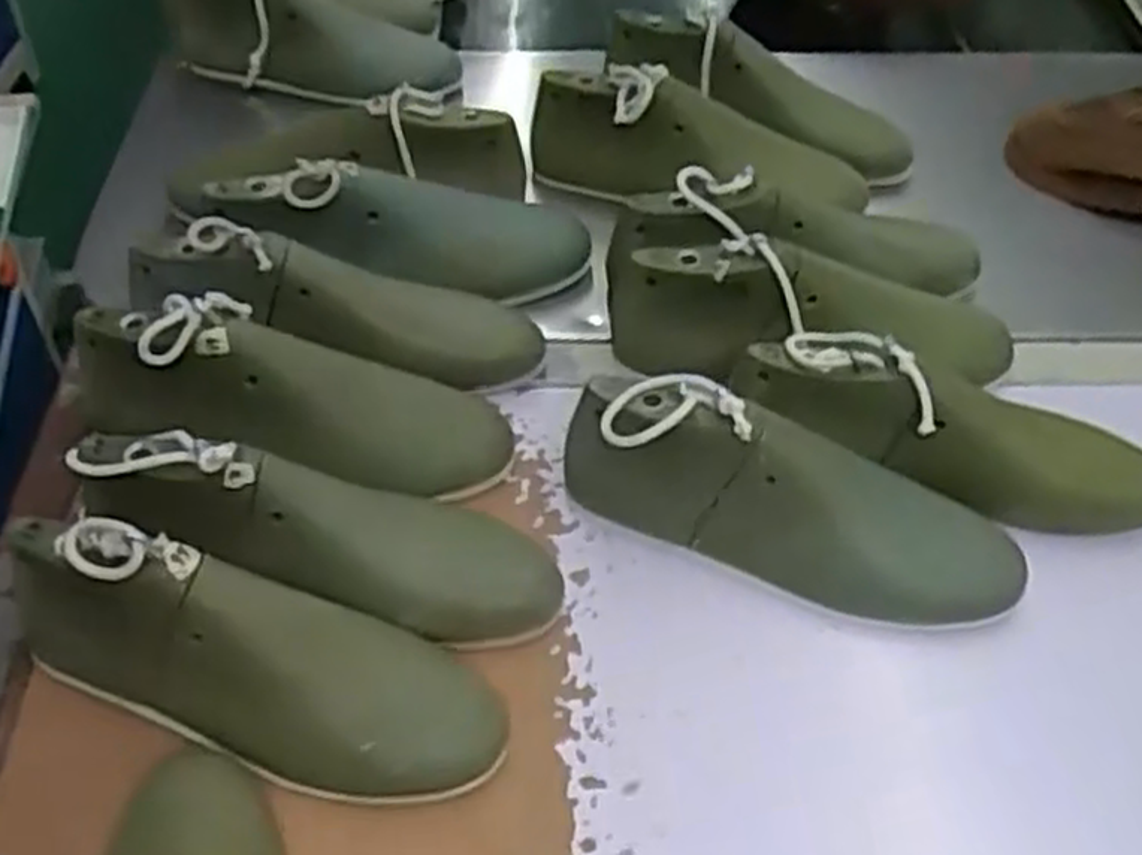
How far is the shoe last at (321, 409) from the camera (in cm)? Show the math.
Endpoints: (74, 345), (512, 435)
Physical span ≈ 27.4 cm
Span in pixels = √((512 - 74)² + (435 - 345)²) = 447 px
Focal length ≈ 1110 px
Distance from the camera = focal length · physical span / span in pixels = 1110 · 27.4 / 447 = 68.0 cm
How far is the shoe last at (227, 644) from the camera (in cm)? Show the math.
Endpoints: (15, 577), (501, 763)
Physical span ≈ 26.5 cm
Span in pixels = √((501 - 15)² + (763 - 577)²) = 520 px
Distance from the camera = focal length · physical span / span in pixels = 1110 · 26.5 / 520 = 56.6 cm
